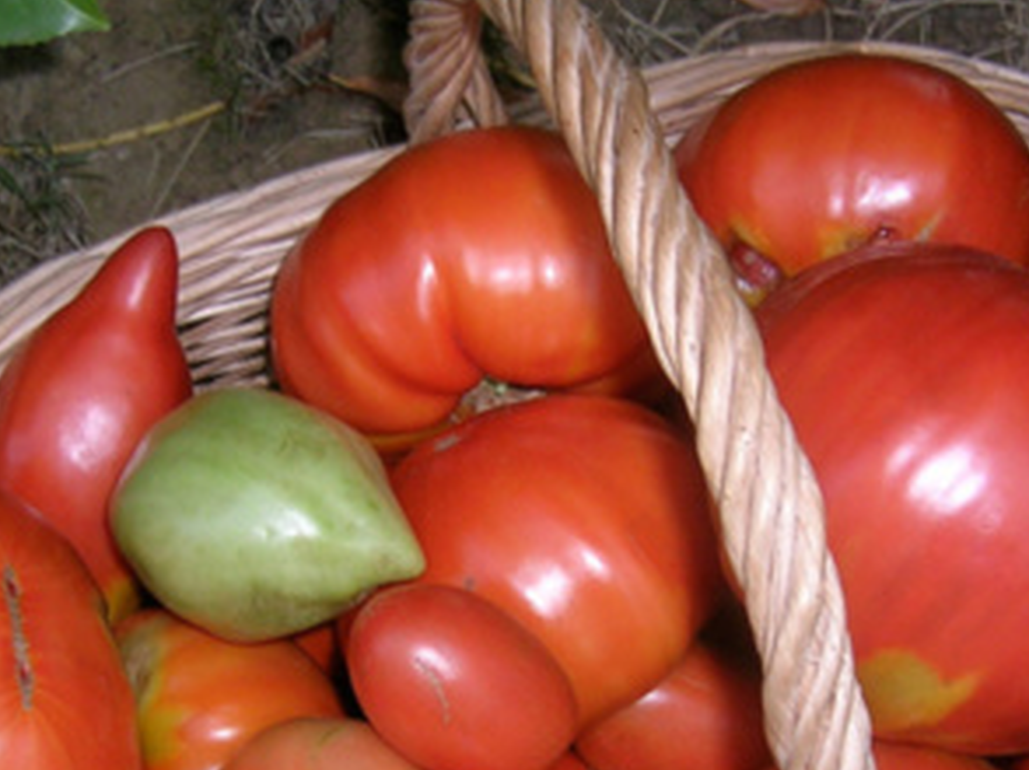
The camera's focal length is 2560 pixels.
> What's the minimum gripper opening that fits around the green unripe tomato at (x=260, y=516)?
The width across the green unripe tomato at (x=260, y=516) works out to 2.2 inches.
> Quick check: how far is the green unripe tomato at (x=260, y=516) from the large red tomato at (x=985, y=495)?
Going straight from the green unripe tomato at (x=260, y=516) to the large red tomato at (x=985, y=495) covers 6.4 inches.
